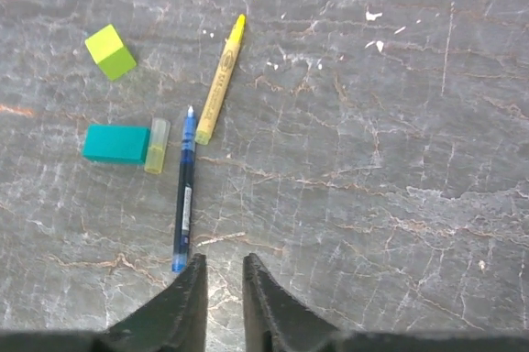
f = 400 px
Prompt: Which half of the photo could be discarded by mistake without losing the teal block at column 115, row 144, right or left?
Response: right

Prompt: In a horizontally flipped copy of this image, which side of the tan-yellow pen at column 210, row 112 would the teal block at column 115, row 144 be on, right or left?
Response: right

